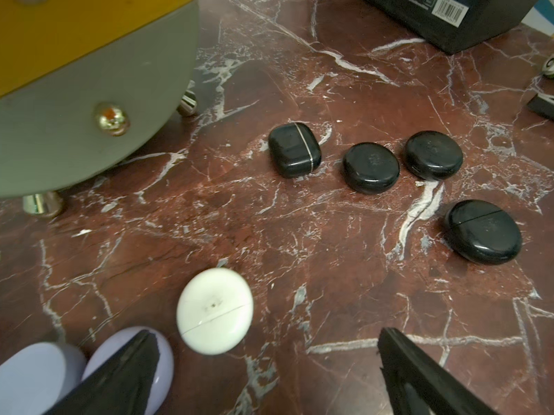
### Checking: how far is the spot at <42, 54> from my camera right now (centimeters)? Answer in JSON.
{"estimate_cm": 12.6}

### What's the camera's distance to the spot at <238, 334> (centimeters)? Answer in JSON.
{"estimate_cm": 14.4}

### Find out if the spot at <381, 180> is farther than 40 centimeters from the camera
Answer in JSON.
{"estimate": false}

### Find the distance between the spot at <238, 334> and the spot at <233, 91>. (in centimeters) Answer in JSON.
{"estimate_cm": 24.8}

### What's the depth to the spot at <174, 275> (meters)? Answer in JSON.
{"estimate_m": 0.175}

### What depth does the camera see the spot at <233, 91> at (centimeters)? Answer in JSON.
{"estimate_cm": 27.9}

